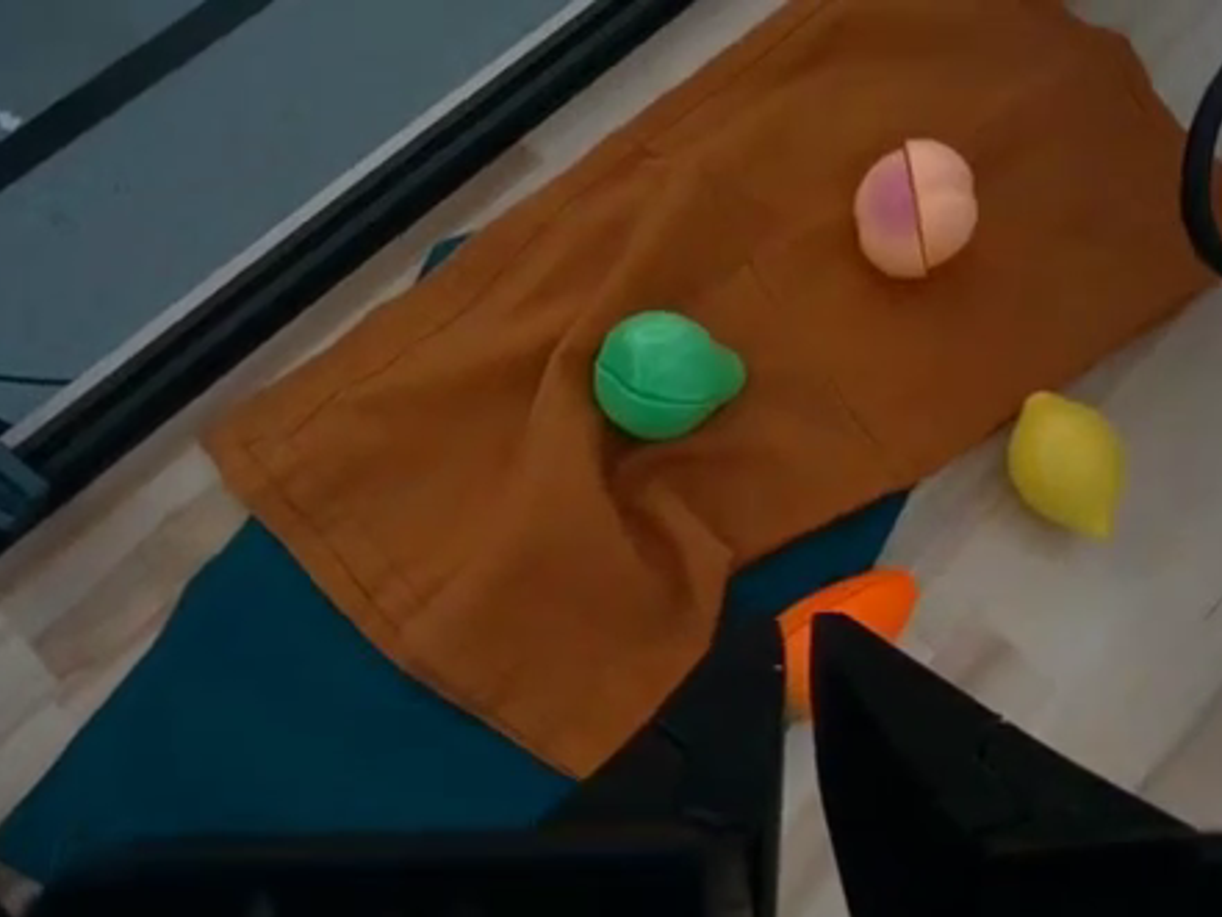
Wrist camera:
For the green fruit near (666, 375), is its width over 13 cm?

Nope.

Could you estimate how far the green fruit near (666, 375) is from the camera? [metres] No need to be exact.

Roughly 0.34 m.

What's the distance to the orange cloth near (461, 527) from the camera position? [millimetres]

Roughly 357 mm.

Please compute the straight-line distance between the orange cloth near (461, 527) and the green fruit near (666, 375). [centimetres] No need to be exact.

Roughly 10 cm.

